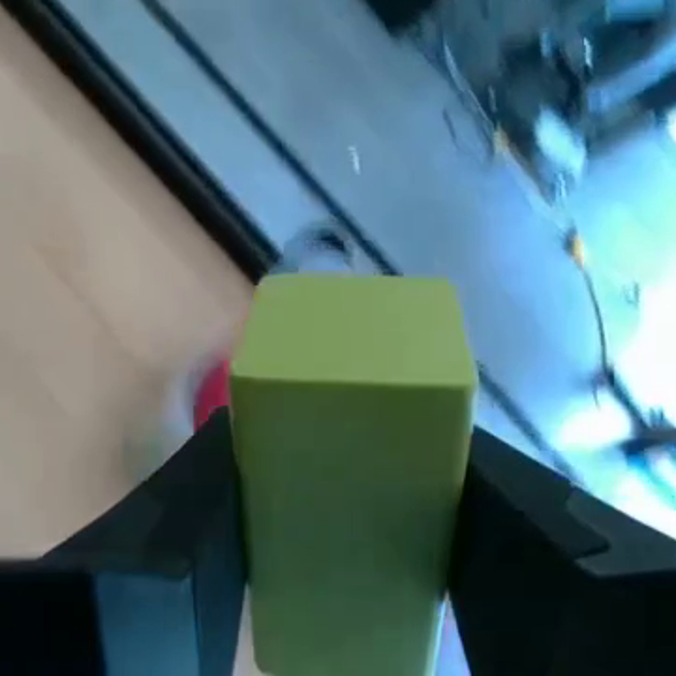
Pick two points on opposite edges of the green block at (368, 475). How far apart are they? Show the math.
Physical span ≈ 2.9 cm
Opposite edges: (241, 475), (462, 475)
Apparent span = 462 - 241 = 221 px
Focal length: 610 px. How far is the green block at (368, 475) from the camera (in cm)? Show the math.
Depth = focal length · physical span / apparent span = 610 · 2.9 / 221 = 8.0 cm
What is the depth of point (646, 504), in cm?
230.7
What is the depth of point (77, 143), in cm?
35.9
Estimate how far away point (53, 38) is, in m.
0.365
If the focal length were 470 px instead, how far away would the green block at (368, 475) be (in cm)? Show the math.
Depth = focal length · physical span / apparent span = 470 · 2.9 / 221 = 6.2 cm
